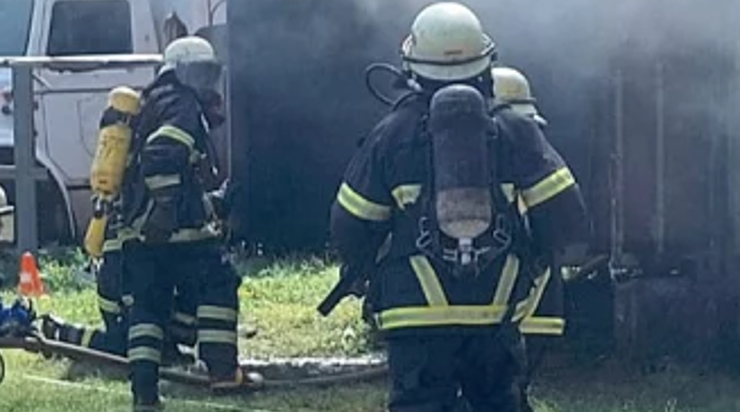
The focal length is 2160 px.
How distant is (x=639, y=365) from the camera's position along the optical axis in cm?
1037

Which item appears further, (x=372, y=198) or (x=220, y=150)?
(x=220, y=150)

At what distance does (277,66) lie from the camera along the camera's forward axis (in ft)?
44.0

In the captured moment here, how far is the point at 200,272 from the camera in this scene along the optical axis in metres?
9.41

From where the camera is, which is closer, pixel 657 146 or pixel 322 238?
pixel 657 146

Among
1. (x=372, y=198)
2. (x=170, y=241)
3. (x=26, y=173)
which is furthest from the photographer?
(x=26, y=173)

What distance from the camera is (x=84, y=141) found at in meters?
15.3

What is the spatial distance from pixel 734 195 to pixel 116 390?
10.1 feet

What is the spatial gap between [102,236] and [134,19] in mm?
5739

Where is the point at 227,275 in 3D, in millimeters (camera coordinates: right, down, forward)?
(-622, 301, 9437)

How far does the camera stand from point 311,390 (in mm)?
9918

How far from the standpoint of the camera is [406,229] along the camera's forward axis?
6011 mm

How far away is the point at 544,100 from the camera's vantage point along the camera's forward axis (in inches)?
457

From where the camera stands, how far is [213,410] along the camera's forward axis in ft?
30.3

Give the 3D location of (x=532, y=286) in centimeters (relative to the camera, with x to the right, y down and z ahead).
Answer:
(47, 23, 627)

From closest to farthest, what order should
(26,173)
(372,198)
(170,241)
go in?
(372,198), (170,241), (26,173)

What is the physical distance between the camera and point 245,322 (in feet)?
40.6

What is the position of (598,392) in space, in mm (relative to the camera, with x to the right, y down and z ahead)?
(1037, 847, 9779)

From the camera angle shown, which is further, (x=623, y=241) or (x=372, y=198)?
(x=623, y=241)

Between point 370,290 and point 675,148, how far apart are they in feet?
14.8

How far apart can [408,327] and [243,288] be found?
7.63m

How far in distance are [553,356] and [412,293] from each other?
16.0 feet

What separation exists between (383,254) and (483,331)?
36cm
